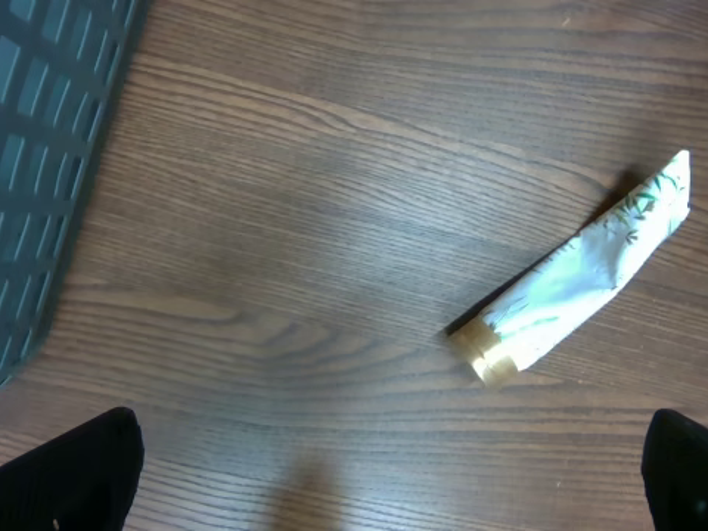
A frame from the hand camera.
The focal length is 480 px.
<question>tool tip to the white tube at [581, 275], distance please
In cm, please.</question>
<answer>~28.6 cm</answer>
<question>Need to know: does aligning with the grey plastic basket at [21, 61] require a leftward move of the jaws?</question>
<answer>Yes</answer>
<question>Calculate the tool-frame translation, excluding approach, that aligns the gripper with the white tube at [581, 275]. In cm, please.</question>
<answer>Right: 14.1 cm, then down: 8.4 cm</answer>
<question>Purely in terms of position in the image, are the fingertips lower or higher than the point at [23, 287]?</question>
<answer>Lower</answer>
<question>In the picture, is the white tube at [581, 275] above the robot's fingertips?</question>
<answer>Yes</answer>
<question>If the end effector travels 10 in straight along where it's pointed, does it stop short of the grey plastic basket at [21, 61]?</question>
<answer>No</answer>
